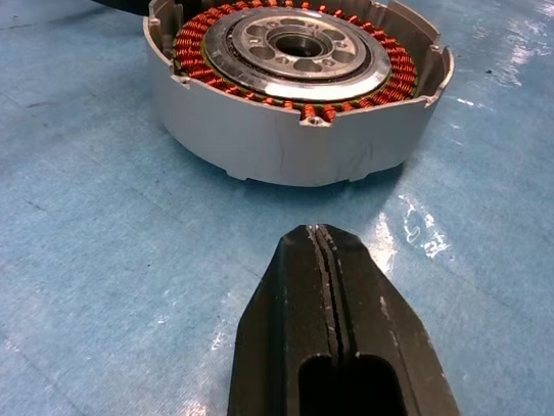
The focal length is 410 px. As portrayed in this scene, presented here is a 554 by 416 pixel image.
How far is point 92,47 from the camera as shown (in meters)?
0.16

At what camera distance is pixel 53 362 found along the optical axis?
0.08m

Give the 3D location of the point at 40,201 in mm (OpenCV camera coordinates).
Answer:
(-64, -2, 108)

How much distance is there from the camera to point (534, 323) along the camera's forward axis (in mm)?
102

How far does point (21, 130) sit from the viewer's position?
0.12 m

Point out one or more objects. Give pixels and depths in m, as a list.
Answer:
- motor housing (295, 91): 0.114 m

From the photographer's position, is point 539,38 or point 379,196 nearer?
point 379,196

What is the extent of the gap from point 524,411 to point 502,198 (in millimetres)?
69

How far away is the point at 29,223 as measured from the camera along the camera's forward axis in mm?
104

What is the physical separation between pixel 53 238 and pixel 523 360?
0.390 feet

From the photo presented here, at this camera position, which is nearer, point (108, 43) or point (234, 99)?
point (234, 99)

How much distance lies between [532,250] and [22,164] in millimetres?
152

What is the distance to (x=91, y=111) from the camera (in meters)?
0.14

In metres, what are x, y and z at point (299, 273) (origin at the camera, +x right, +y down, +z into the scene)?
(0.004, 0.012, 0.076)

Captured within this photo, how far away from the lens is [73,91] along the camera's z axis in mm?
142

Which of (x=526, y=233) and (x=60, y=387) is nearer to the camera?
(x=60, y=387)

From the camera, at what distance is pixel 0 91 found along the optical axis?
136 mm

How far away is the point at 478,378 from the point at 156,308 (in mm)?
75
